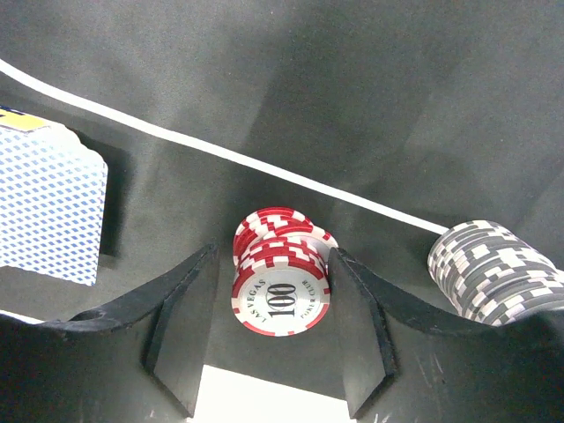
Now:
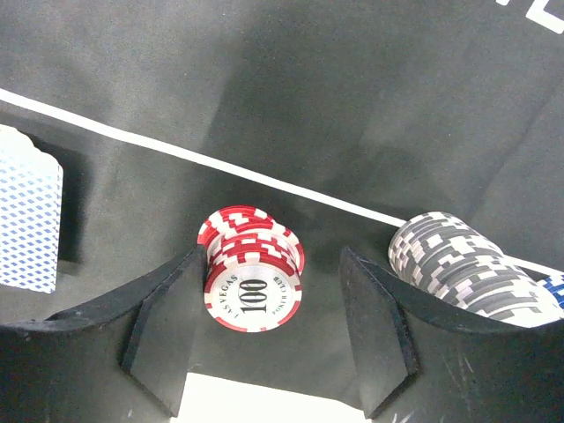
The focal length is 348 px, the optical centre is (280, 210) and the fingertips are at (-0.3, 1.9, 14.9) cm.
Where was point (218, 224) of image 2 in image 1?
[256, 226]
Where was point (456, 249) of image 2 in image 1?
[505, 262]
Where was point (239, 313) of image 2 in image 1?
[266, 317]
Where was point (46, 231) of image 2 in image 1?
[89, 226]
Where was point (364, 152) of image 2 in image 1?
[409, 156]
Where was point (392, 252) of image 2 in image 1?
[432, 260]
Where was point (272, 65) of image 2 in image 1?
[318, 65]
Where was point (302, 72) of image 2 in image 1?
[349, 72]
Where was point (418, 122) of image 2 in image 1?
[468, 127]
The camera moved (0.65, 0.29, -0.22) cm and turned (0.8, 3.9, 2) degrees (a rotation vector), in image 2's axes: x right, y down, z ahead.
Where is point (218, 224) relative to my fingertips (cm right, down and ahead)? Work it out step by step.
In image 1: (256, 226)
Lens distortion: small
Without the rotation = (256, 226) rotated by (-0.8, -3.9, -2) degrees = (233, 232)
Parallax in x = 233 - 218 = 15 px
Pixels from centre = 233 - 280 = -47 px
Depth = (focal length * move right - pixels from centre * move ahead) / parallax = (348 * 0.65 - (-47) * (-0.22)) / 15 = (226.2 - 10.34) / 15 = 215.86 / 15 = 14.4 cm
Right of the camera = (x - centre x) * depth / focal length = (218 - 280) * 14.4 / 348 = -2.6 cm
Down from the camera = (y - centre y) * depth / focal length = (224 - 210) * 14.4 / 348 = 0.6 cm
Offset = (right, down, depth) - fingertips = (-2.6, 0.6, 14.4) - (-0.3, 1.9, 14.9) = (-2.3, -1.3, -0.5) cm
Between the fingers? maybe
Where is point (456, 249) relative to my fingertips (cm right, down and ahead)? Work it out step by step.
In image 1: (505, 262)
Lens distortion: small
Without the rotation = (505, 262) rotated by (-0.8, -3.9, -2) degrees = (475, 258)
Parallax in x = 475 - 456 = 19 px
Pixels from centre = 475 - 280 = 195 px
Depth = (focal length * move right - pixels from centre * move ahead) / parallax = (348 * 0.65 - 195 * (-0.22)) / 19 = (226.2 - (-42.9)) / 19 = 269.1 / 19 = 14.2 cm
Right of the camera = (x - centre x) * depth / focal length = (456 - 280) * 14.2 / 348 = 7.2 cm
Down from the camera = (y - centre y) * depth / focal length = (249 - 210) * 14.2 / 348 = 1.6 cm
Offset = (right, down, depth) - fingertips = (7.2, 1.6, 14.2) - (-0.3, 1.9, 14.9) = (7.5, -0.3, -0.7) cm
Between the fingers? no
